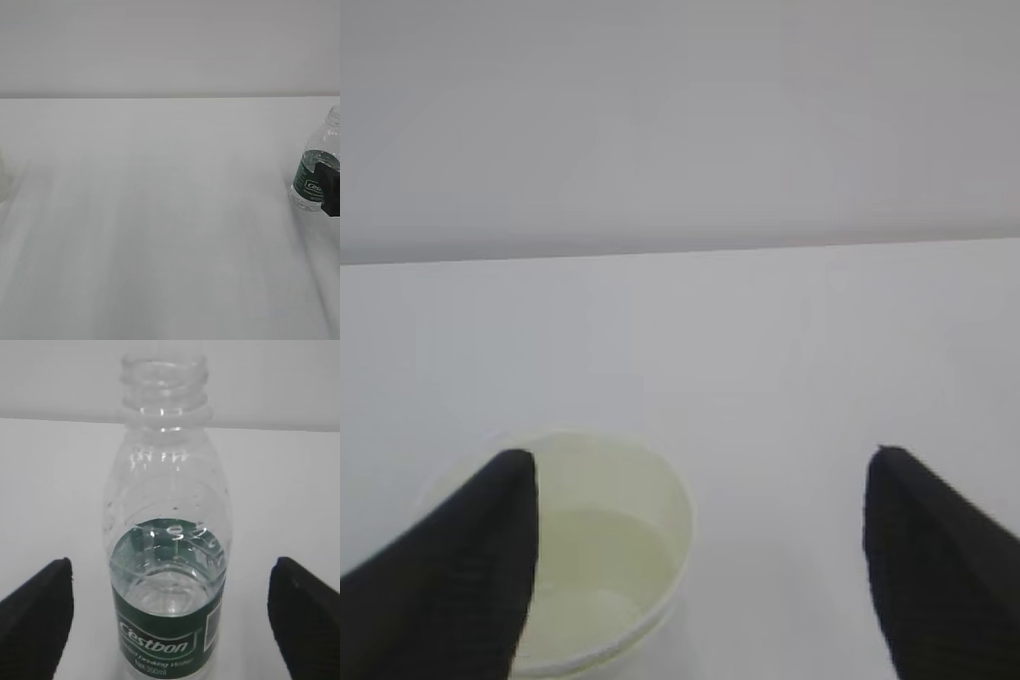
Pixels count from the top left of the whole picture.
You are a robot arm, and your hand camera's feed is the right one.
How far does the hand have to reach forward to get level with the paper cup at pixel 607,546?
That'd be 8.2 cm.
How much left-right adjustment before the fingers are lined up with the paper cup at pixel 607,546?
2.9 cm to the left, roughly.
